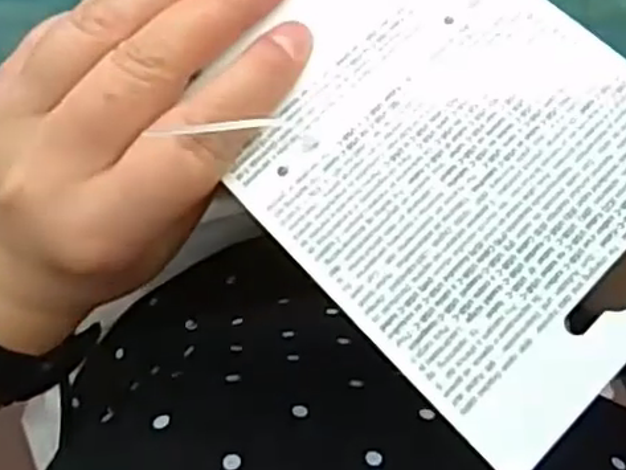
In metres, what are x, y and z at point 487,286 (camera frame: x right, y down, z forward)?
(0.043, 0.012, 0.195)

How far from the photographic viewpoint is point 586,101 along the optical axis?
201 mm

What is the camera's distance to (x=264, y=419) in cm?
28.3

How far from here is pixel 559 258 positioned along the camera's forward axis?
0.19 meters

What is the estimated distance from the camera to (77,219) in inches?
8.42

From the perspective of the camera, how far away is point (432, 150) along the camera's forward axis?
0.678 ft

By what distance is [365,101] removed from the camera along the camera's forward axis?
0.705 feet

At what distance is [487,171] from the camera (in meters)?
0.20

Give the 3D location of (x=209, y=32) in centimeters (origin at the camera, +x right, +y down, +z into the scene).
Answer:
(-2.8, -5.5, 21.6)

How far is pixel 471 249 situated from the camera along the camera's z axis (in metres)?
0.20

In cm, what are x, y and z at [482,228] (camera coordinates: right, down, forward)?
(4.3, -0.2, 19.9)

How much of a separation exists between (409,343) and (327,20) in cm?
9.4

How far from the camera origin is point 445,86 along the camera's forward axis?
21.1 cm

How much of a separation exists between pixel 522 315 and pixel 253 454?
4.51 inches

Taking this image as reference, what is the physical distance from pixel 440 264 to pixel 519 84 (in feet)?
0.18

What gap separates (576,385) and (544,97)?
7.4 cm
